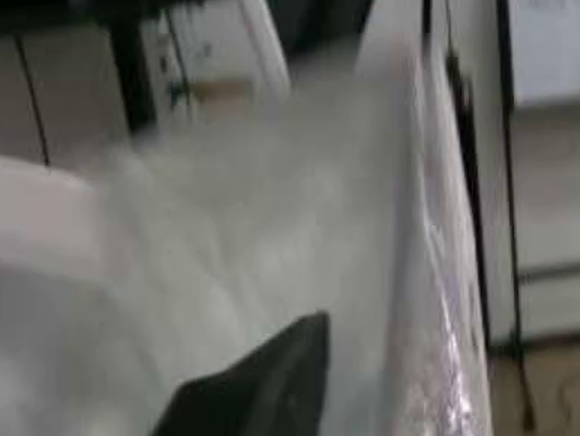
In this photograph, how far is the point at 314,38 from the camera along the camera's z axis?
1.191 metres

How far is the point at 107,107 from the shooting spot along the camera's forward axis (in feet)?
4.157

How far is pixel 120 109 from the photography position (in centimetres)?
130.3

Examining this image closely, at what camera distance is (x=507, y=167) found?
98.87 inches

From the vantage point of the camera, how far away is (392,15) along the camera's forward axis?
244.0 cm

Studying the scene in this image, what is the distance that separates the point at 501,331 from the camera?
274.6 centimetres

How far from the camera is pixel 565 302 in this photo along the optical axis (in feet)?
8.975
